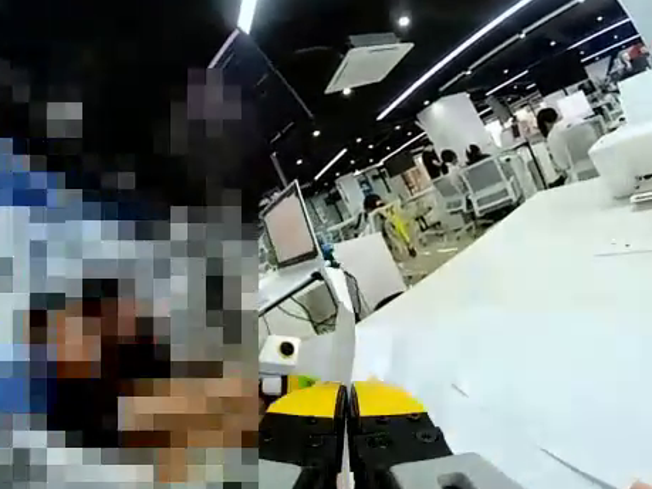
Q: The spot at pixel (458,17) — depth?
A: 2.807 m.
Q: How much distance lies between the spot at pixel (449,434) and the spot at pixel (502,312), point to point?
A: 0.240 m.
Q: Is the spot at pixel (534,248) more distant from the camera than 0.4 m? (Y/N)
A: Y.
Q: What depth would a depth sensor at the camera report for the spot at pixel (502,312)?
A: 0.403 m.
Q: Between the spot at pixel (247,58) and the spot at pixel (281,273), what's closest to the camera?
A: The spot at pixel (247,58).
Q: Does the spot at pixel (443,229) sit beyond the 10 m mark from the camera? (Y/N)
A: N.
